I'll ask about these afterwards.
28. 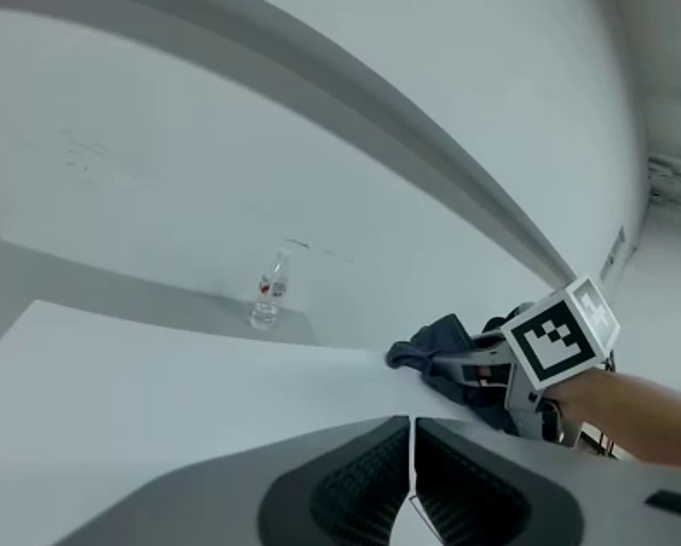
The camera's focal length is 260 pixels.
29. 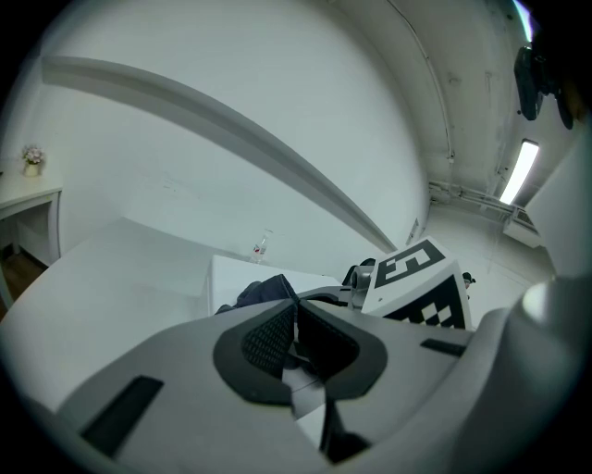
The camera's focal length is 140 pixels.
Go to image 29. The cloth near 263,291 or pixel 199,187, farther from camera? pixel 199,187
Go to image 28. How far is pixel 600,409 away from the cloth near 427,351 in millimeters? 191
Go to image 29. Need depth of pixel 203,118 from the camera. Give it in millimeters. 530
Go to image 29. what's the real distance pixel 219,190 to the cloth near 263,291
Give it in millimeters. 767
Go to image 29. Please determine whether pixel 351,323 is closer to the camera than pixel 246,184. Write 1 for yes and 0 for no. 1
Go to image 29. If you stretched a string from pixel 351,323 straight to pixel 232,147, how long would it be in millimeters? 899
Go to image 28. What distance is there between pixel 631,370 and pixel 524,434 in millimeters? 3475
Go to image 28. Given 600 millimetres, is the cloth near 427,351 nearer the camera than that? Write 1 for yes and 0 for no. 1
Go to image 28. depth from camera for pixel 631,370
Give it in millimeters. 1649
